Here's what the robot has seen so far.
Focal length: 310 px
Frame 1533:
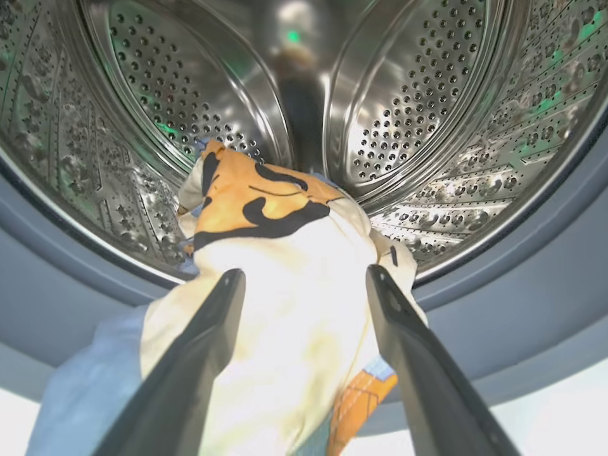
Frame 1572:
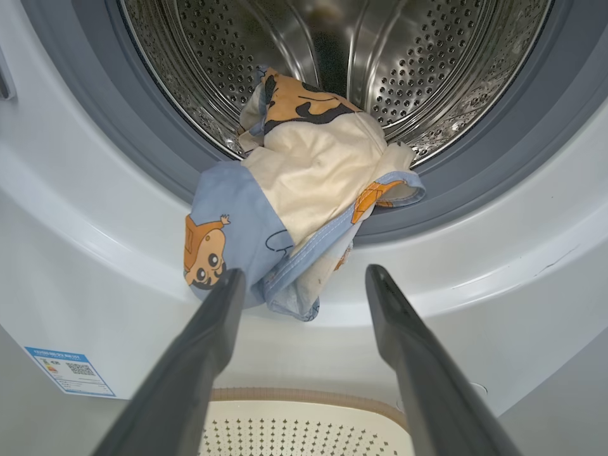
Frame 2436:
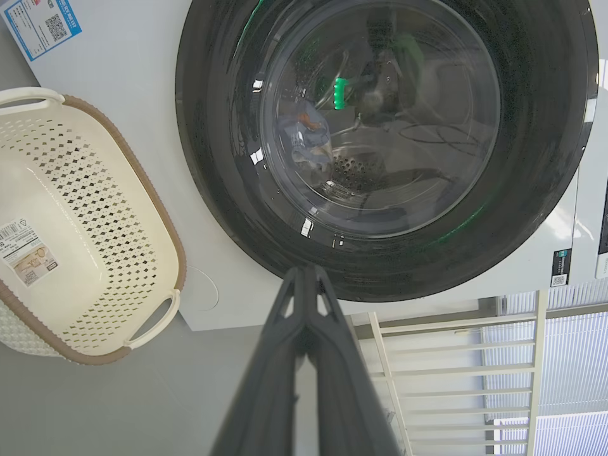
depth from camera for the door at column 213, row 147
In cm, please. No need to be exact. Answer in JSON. {"answer_cm": 38}
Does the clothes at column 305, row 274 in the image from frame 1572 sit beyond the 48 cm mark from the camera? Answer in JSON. {"answer": false}
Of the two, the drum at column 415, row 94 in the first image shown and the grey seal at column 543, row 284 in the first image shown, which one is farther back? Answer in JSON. {"answer": "drum"}
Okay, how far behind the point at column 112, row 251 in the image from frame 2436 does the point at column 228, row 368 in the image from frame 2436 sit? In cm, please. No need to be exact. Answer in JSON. {"answer_cm": 26}
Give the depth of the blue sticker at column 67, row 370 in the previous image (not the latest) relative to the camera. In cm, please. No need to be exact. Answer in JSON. {"answer_cm": 33}
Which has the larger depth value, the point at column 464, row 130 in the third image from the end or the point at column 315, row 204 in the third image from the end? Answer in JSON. {"answer": "point at column 464, row 130 in the third image from the end"}
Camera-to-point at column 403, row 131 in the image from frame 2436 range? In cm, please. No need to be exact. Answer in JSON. {"answer_cm": 38}
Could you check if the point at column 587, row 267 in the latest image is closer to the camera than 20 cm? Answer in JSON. {"answer": false}
